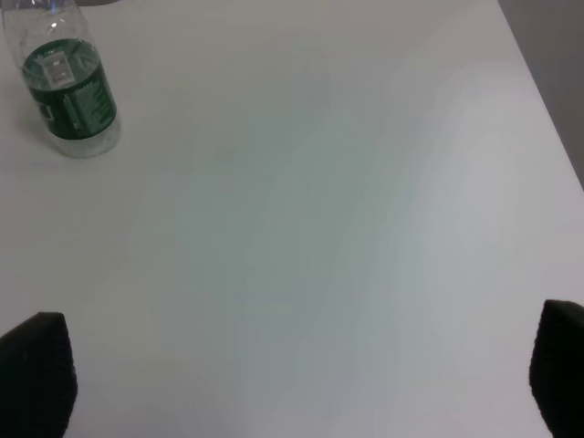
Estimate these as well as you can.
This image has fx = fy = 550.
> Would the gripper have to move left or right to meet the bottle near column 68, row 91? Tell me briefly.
The bottle near column 68, row 91? left.
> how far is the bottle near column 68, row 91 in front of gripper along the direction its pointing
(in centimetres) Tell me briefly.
29 cm.
